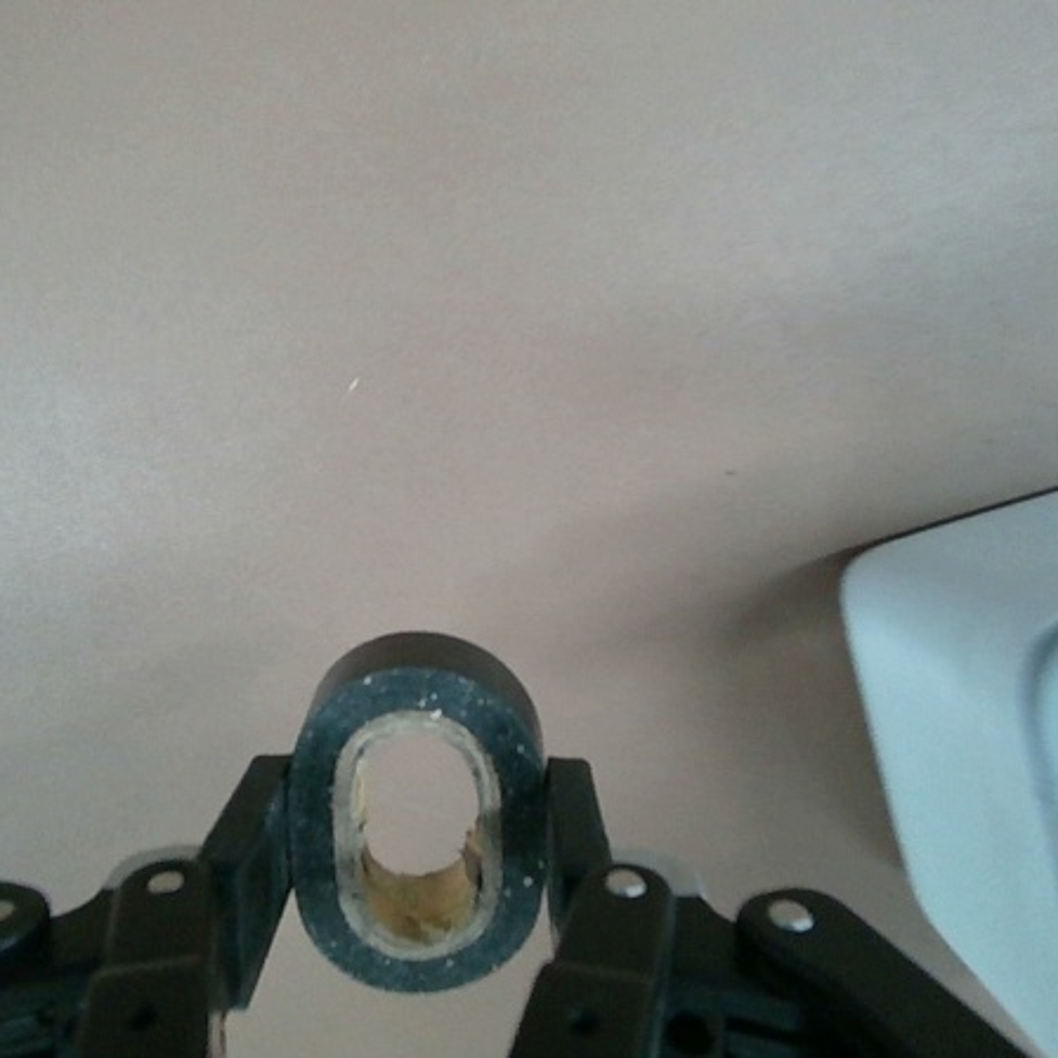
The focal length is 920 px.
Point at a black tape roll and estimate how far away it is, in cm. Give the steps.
Location: (407, 681)
Edges: (416, 634), (416, 990)
Span in the image = 990 - 634 = 356 px
True span ≈ 5.8 cm
Depth = focal length * true span / span in the image = 920 * 5.8 / 356 = 15.0 cm
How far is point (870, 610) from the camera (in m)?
0.282
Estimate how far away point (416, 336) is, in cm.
30.4
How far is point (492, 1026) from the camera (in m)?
0.330
